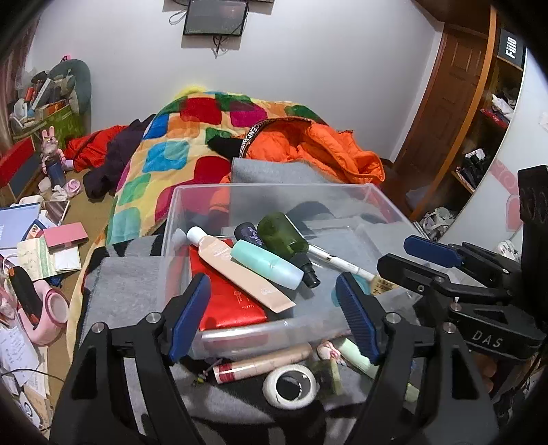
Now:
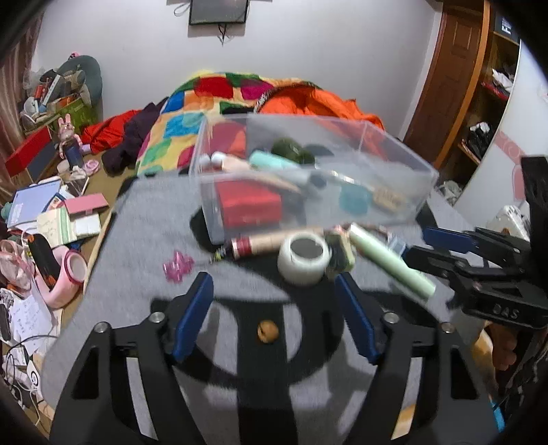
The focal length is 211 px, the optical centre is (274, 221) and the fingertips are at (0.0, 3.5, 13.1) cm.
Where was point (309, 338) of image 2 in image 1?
out of view
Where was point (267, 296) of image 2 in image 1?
[252, 420]
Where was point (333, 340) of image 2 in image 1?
out of view
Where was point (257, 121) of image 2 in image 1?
[242, 189]
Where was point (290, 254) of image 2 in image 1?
[275, 394]
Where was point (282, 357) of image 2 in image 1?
out of view
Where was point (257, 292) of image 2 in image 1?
[241, 416]
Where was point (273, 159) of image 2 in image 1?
[259, 255]
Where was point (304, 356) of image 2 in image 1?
out of view
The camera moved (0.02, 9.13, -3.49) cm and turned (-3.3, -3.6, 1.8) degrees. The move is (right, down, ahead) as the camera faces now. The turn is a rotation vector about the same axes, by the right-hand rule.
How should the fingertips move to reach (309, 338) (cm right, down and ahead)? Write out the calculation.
Same point in image 1: out of view, so can't triangulate
Depth by eye: about 12.8 cm
Right of the camera: about 2.4 cm
Down from the camera: about 8.1 cm
Offset = (right, down, depth) - fingertips = (2.4, 8.1, 12.8) - (0.0, 3.5, 13.1) = (2.4, 4.6, -0.3) cm
Between the fingers? no
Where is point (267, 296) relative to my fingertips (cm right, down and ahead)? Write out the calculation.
Same point in image 1: (252, 420)
Lens distortion: too large to triangulate
Depth by eye: about 15.0 cm
Right of the camera: about -0.5 cm
Down from the camera: about 5.6 cm
Offset = (right, down, depth) - fingertips = (-0.5, 5.6, 15.0) - (0.0, 3.5, 13.1) = (-0.5, 2.1, 1.9) cm
Between the fingers? no
